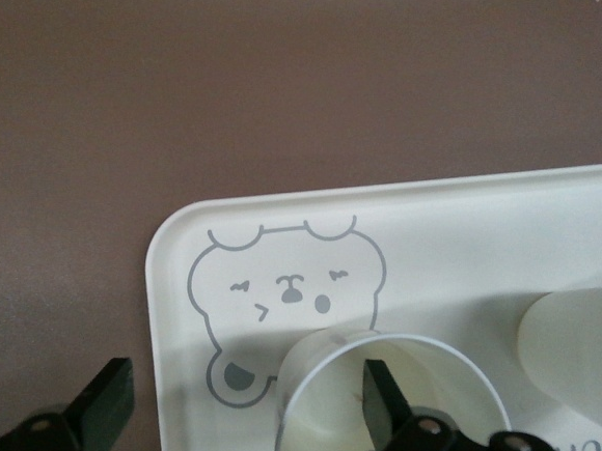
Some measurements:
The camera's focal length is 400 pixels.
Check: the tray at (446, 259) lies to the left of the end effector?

nope

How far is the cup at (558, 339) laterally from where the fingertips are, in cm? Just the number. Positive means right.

+14.3

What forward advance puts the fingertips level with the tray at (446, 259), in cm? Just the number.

5.8

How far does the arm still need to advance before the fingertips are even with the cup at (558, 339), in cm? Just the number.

2.2

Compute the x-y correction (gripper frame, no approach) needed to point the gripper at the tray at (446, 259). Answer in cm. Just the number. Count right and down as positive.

+10.5, -4.1

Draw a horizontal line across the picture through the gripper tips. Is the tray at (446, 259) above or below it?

above

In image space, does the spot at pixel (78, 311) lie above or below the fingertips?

above

